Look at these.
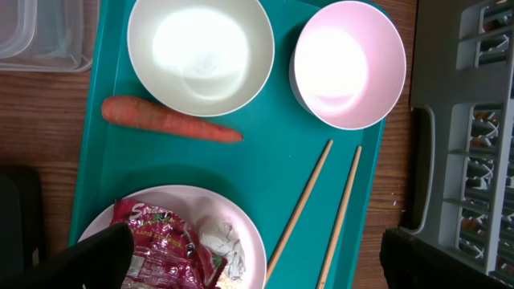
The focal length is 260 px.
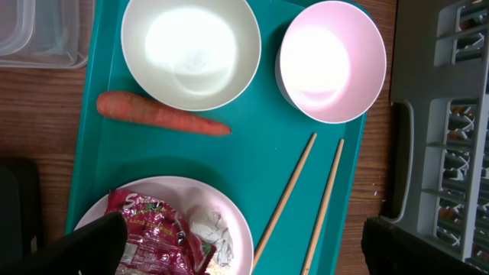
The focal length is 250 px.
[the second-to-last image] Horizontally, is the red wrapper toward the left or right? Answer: left
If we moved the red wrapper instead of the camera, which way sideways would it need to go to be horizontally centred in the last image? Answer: right
